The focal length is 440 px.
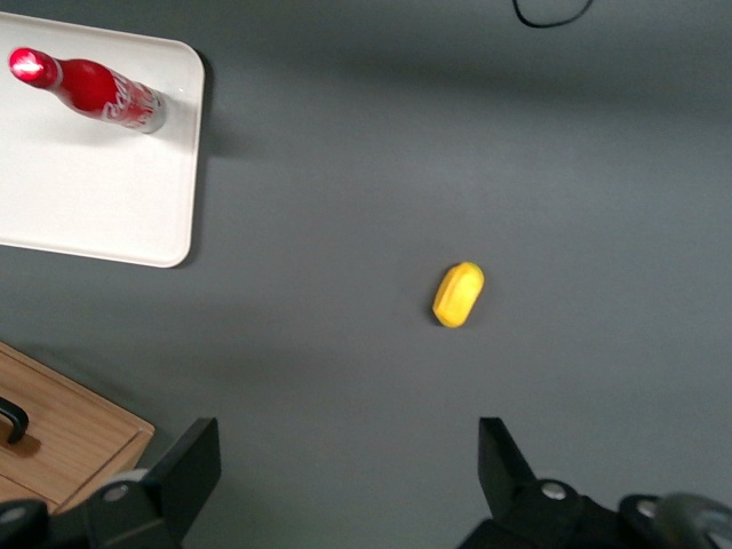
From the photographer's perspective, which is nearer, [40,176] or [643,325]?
[40,176]

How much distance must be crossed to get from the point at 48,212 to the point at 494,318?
1.876 feet

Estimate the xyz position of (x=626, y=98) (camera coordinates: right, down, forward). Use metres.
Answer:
(0.308, -0.213, 0.527)

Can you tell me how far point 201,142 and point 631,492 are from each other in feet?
2.437

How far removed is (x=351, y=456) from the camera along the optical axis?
23.50 inches

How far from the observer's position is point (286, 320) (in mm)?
564

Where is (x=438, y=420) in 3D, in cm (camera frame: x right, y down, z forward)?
(9.0, 19.5, 59.1)

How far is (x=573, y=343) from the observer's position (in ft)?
1.892

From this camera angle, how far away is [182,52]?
1.663ft

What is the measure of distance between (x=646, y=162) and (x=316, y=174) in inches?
16.06

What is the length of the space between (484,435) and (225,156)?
1.609 feet

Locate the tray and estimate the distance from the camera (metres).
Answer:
(137, 219), 0.538 metres

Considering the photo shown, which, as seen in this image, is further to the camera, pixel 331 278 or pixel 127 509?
pixel 331 278

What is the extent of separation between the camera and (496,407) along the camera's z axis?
589mm

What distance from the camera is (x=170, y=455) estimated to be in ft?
0.376

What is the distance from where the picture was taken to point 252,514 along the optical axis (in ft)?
1.994

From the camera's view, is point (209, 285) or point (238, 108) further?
point (209, 285)

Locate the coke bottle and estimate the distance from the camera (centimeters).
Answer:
(89, 85), 38.9 centimeters

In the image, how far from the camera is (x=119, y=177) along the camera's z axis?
1.740 feet
